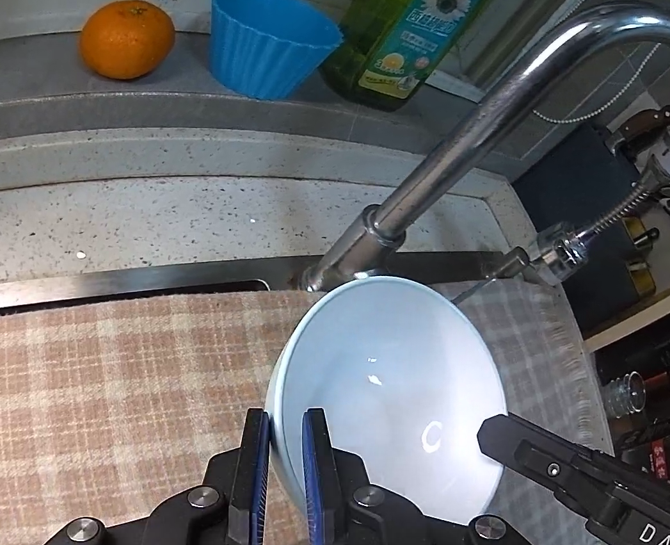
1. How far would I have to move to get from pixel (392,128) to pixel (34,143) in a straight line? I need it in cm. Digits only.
34.0
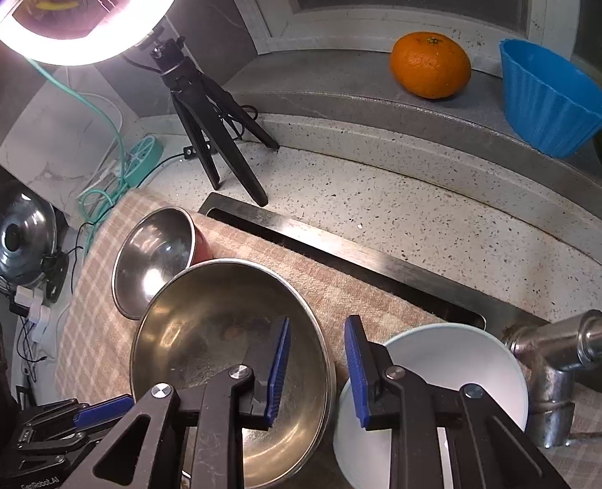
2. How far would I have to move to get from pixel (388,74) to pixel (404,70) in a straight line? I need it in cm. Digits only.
6.1
